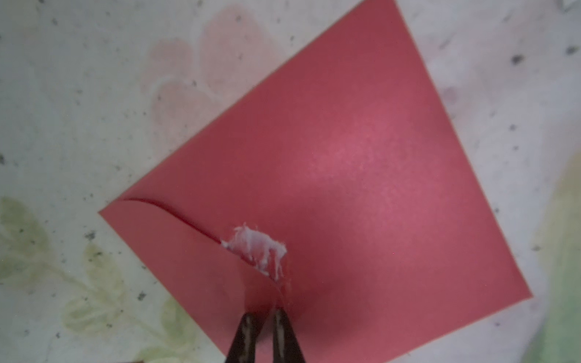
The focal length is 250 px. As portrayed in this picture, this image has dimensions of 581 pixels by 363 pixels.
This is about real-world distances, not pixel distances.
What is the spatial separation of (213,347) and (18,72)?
0.352ft

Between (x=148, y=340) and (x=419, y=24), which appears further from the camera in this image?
(x=148, y=340)

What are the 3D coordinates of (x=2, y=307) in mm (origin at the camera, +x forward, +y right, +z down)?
(85, -115, 47)

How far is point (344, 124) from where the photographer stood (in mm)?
73

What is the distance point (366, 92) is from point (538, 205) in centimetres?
6.1

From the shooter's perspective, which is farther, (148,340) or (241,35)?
(148,340)

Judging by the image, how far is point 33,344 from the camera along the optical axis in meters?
0.090

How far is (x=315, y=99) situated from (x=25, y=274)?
0.396ft

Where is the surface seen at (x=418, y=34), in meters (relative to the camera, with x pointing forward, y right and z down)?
(0.069, 0.033, -0.036)

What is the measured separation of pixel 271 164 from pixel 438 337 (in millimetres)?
83

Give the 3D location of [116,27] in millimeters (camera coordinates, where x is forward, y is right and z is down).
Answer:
(65, -49, -40)

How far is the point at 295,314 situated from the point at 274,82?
7.3 cm

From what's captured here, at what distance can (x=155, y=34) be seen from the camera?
0.215 feet

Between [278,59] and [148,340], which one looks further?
[148,340]

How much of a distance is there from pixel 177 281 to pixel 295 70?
7.6cm

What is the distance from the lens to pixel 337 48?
0.068 meters

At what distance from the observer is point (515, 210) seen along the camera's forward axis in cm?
8.2

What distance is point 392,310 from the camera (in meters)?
0.089

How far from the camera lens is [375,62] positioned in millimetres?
70

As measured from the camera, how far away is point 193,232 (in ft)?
0.258

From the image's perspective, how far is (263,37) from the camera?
0.067m
